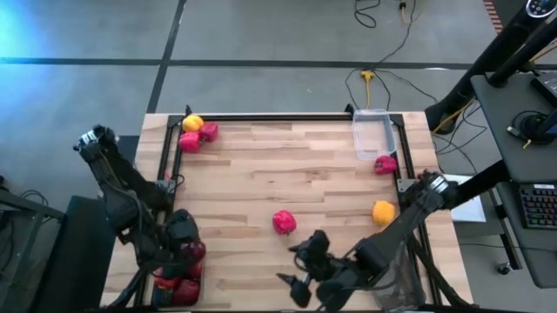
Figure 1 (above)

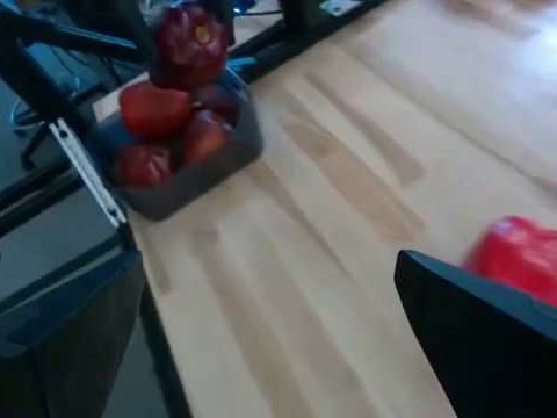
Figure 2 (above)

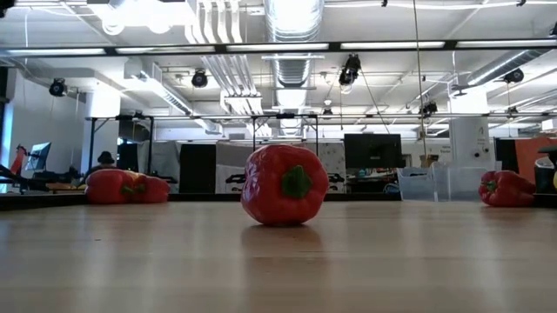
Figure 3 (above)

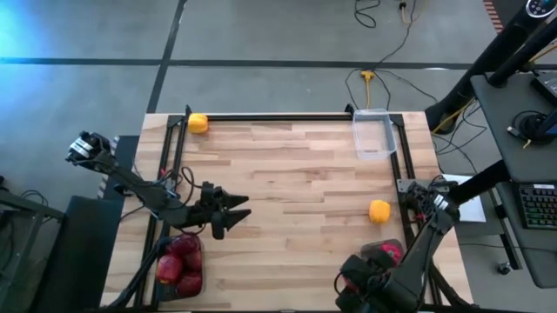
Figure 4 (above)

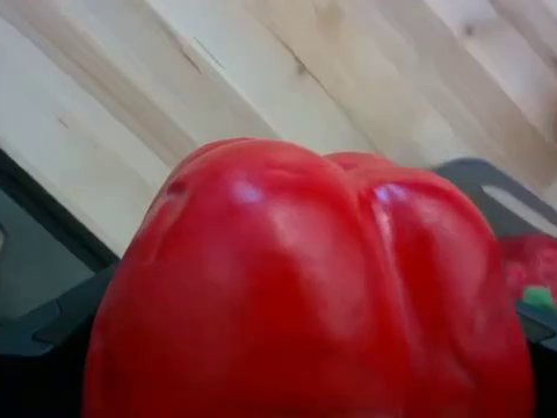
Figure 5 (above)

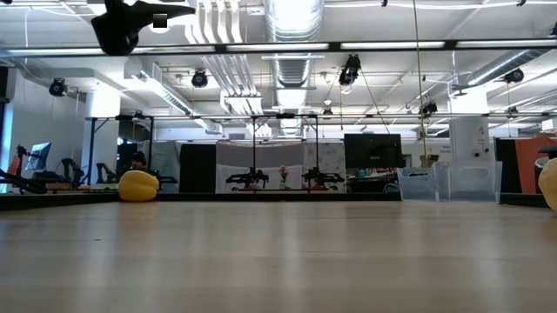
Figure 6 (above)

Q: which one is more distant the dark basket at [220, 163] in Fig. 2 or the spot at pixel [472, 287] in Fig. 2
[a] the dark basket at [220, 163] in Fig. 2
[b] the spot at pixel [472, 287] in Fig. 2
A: a
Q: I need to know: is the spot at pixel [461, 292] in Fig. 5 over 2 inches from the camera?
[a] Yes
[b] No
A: a
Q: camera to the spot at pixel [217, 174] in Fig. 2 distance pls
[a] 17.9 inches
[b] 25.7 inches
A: a
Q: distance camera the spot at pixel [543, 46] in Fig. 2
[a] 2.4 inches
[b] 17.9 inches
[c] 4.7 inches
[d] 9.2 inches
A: b
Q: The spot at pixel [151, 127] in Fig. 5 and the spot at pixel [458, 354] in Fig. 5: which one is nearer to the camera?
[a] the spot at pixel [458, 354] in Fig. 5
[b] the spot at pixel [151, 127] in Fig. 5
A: a
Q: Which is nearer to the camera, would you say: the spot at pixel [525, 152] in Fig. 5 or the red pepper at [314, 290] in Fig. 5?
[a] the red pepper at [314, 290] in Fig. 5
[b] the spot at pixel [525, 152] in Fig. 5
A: a
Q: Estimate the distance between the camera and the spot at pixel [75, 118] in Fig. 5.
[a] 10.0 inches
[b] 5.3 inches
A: a
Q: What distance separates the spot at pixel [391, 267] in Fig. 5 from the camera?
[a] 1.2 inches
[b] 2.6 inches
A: b
